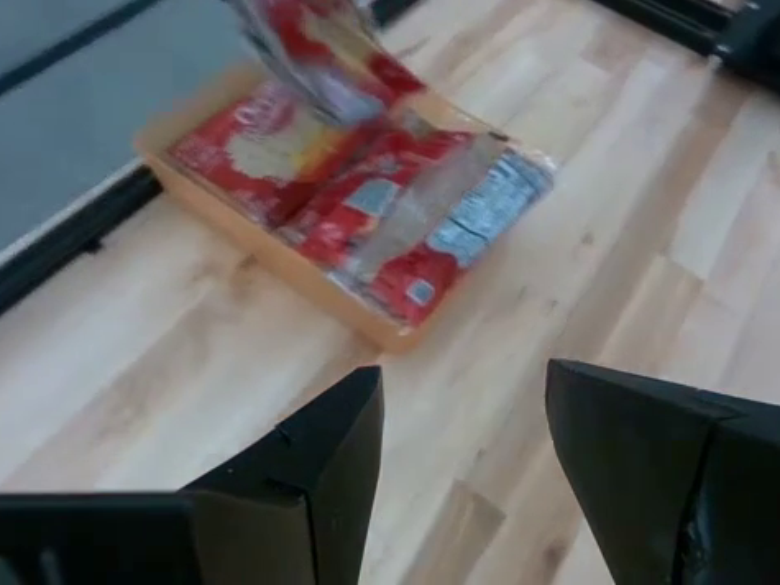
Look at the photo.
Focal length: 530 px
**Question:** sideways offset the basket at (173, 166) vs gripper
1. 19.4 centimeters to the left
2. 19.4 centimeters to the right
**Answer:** 1

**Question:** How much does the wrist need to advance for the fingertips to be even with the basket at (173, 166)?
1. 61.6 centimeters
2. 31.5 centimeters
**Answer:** 2

